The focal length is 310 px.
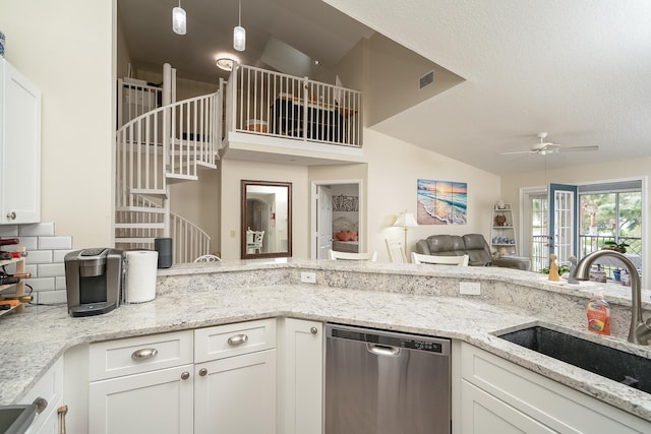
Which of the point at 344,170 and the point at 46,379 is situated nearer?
the point at 46,379

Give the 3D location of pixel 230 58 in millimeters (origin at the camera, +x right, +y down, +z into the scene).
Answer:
(-1675, -2795, 5391)

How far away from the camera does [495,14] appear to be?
242cm

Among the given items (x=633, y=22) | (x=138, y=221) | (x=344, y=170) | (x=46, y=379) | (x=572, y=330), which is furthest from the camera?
(x=344, y=170)

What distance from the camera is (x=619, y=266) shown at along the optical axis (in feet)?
19.0

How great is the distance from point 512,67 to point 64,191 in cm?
385

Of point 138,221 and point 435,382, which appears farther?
point 138,221

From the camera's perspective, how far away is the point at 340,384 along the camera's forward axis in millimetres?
1513

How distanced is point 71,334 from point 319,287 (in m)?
1.36

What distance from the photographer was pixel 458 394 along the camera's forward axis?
1312 millimetres

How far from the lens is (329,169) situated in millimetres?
5465

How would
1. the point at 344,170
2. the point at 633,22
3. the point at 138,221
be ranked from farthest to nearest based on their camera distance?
the point at 344,170 → the point at 138,221 → the point at 633,22

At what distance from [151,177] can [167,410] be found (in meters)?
4.10

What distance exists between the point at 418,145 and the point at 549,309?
176 inches

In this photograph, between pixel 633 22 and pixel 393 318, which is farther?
pixel 633 22

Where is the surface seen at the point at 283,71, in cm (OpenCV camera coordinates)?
(-89, -305, 643)

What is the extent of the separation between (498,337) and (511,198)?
6.09 metres

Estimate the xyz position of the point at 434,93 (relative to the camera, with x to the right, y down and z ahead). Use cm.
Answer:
(138, -157, 387)

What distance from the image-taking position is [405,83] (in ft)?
14.5

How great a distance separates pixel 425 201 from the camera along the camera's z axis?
5.73 meters

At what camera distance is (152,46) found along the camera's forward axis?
5.31m

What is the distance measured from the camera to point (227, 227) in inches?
200

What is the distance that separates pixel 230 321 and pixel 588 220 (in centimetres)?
740
